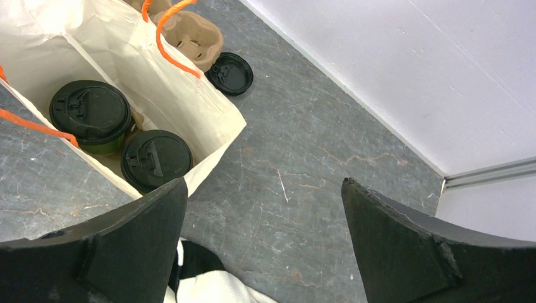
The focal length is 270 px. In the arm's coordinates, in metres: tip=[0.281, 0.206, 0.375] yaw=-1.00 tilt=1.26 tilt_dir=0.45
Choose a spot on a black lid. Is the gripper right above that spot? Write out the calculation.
Black lid: at (90, 108)
Where the gripper would land: (192, 230)
Gap right in the image: about -0.153 m
Gap up in the image: about 0.134 m
Image right, in the arm's axes = (cos(yaw), sin(yaw)) = (cos(-1.00), sin(-1.00)) = (0.540, -0.841)
Image up, in the arm's axes = (-sin(yaw), cos(yaw)) = (0.841, 0.540)
Move = gap right * image right + gap up * image up = -0.153 * (0.540, -0.841) + 0.134 * (0.841, 0.540) = (0.030, 0.201) m
Target = tip + move = (0.281, 0.206) + (0.030, 0.201) = (0.311, 0.407) m
Distance to move = sqrt(0.030^2 + 0.201^2) = 0.203 m
Lined up (within 0.02 m)? 0.203 >= 0.02, so no
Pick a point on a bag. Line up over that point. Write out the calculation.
Bag: at (73, 40)
Where the gripper would land: (192, 230)
Gap right in the image: about -0.161 m
Gap up in the image: about 0.172 m
Image right, in the arm's axes = (cos(yaw), sin(yaw)) = (cos(-1.00), sin(-1.00)) = (0.540, -0.841)
Image up, in the arm's axes = (-sin(yaw), cos(yaw)) = (0.841, 0.540)
Move = gap right * image right + gap up * image up = -0.161 * (0.540, -0.841) + 0.172 * (0.841, 0.540) = (0.058, 0.228) m
Target = tip + move = (0.281, 0.206) + (0.058, 0.228) = (0.339, 0.434) m
Distance to move = sqrt(0.058^2 + 0.228^2) = 0.235 m
Lined up before moving (within 0.02 m)? 0.235 >= 0.02, so no
